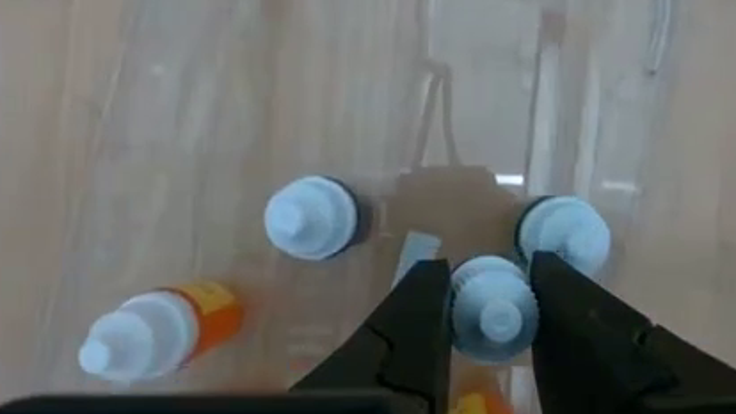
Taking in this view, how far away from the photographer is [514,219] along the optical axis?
0.151 metres

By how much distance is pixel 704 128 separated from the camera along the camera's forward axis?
147mm

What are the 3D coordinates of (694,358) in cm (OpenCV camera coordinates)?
(3.8, 1.7, 6.3)

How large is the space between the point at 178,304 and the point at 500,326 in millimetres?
78

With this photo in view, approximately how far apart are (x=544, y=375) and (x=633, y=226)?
79 mm

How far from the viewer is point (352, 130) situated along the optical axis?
16.0 centimetres

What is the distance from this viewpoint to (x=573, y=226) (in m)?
0.129

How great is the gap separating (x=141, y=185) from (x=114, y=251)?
0.063ft

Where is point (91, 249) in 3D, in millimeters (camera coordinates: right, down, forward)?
(-75, 11, 166)

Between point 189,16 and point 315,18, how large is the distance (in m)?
0.036

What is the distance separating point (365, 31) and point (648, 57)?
7.8 cm

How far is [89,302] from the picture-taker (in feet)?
0.541

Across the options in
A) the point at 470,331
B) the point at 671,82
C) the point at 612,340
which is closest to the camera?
the point at 612,340

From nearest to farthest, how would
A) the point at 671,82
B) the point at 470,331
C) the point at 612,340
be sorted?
1. the point at 612,340
2. the point at 470,331
3. the point at 671,82

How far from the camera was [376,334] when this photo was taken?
72 mm

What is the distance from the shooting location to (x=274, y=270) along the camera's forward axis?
0.160 m

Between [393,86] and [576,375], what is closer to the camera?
[576,375]

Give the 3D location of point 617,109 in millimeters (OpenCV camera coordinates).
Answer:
(69, -27, 150)

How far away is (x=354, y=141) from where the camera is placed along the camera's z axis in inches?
6.29

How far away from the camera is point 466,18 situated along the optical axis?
0.153m

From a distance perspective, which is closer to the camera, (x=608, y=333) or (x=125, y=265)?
(x=608, y=333)

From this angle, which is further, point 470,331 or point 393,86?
point 393,86

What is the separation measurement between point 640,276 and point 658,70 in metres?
0.057
